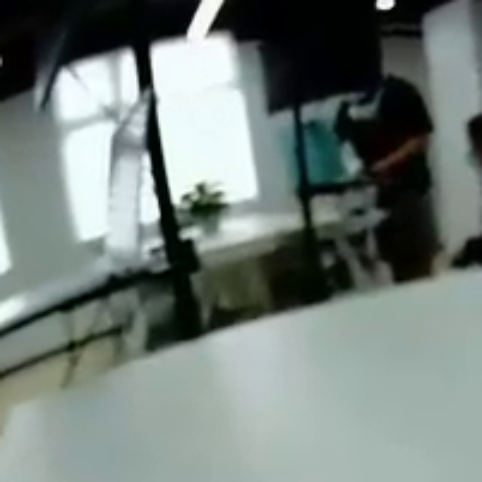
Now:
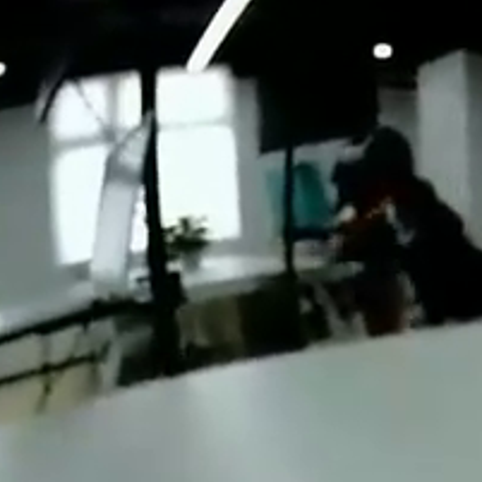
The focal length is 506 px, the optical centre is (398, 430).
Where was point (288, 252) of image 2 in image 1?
[306, 209]
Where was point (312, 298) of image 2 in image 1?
[334, 252]
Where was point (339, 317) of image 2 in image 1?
[362, 268]
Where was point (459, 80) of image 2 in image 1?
[465, 25]
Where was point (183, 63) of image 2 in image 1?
[183, 33]
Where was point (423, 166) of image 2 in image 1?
[436, 114]
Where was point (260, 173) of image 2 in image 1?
[271, 133]
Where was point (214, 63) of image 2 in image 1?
[214, 30]
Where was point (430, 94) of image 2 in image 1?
[437, 42]
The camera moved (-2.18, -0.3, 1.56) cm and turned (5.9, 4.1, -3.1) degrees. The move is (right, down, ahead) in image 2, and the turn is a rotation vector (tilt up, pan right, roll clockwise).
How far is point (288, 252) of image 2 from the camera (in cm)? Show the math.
Match in image 1: (306, 209)
Lens distortion: too large to triangulate
Depth by eye ≈ 162.9 cm
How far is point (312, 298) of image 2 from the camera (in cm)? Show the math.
Match in image 1: (334, 252)
Lens distortion: too large to triangulate
Depth by eye ≈ 221.7 cm
